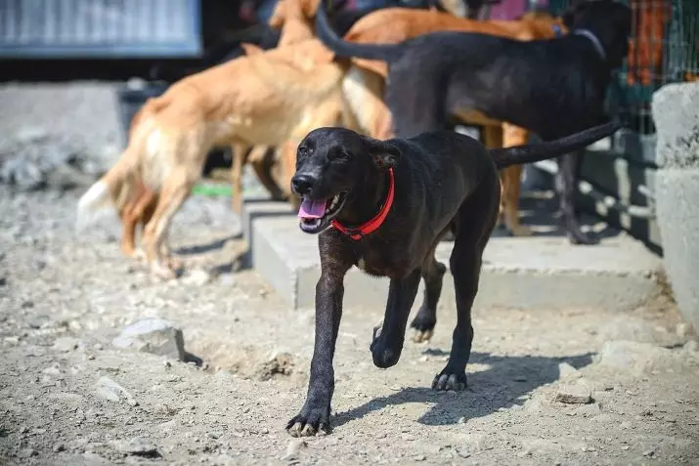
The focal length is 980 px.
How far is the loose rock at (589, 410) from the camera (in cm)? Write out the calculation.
Edge pixels: (575, 414), (601, 410)
Real size ≈ 11.7 cm
Apparent size = √((601 - 575)² + (414 - 410)²) = 26 px
Depth = focal length · real size / apparent size = 980 · 11.7 / 26 = 441.0 cm
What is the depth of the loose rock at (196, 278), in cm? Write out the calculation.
Edge pixels: (182, 277), (211, 280)
Real size ≈ 21.7 cm
Apparent size = √((211 - 182)² + (280 - 277)²) = 29 px
Depth = focal length · real size / apparent size = 980 · 21.7 / 29 = 733.3 cm
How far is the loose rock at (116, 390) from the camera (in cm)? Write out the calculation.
Edge pixels: (96, 382), (137, 405)
Real size ≈ 21.5 cm
Apparent size = √((137 - 96)² + (405 - 382)²) = 47 px
Depth = focal length · real size / apparent size = 980 · 21.5 / 47 = 448.3 cm
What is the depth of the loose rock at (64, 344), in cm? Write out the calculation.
Edge pixels: (53, 344), (79, 344)
Real size ≈ 14.2 cm
Apparent size = 79 - 53 = 26 px
Depth = focal length · real size / apparent size = 980 · 14.2 / 26 = 535.2 cm
